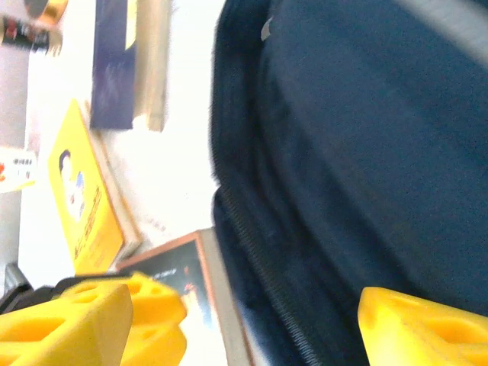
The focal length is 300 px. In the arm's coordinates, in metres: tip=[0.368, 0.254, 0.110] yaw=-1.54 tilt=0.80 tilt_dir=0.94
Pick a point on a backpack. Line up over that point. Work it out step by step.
Backpack: pixel (366, 152)
Spot straight below the gripper: (296, 279)
Error right in the picture ≈ 0.027 m
Error up in the picture ≈ 0.048 m
Picture right, in the arm's axes = (cos(yaw), sin(yaw)) = (cos(-1.54), sin(-1.54)) = (0.031, -1.000)
Picture up, in the arm's axes = (-sin(yaw), cos(yaw)) = (1.000, 0.031)
Move = error right · picture right + error up · picture up = 0.027 · (0.031, -1.000) + 0.048 · (1.000, 0.031) = (0.049, -0.026) m
Goal = tip + move = (0.368, 0.254) + (0.049, -0.026) = (0.417, 0.228) m
Distance to move = √(0.049² + (-0.026)²) = 0.055 m
Lined up to begin with (within 0.02 m)? 0.055 ≥ 0.02, so no
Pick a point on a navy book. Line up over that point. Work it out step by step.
Navy book: pixel (113, 69)
Spot straight below the gripper: (296, 279)
Error right in the picture ≈ -0.238 m
Error up in the picture ≈ 0.163 m
Picture right, in the arm's axes = (cos(yaw), sin(yaw)) = (cos(-1.54), sin(-1.54)) = (0.031, -1.000)
Picture up, in the arm's axes = (-sin(yaw), cos(yaw)) = (1.000, 0.031)
Move = error right · picture right + error up · picture up = -0.238 · (0.031, -1.000) + 0.163 · (1.000, 0.031) = (0.156, 0.243) m
Goal = tip + move = (0.368, 0.254) + (0.156, 0.243) = (0.524, 0.497) m
Distance to move = √(0.156² + 0.243²) = 0.289 m
Lined up to begin with (within 0.02 m)? 0.289 ≥ 0.02, so no
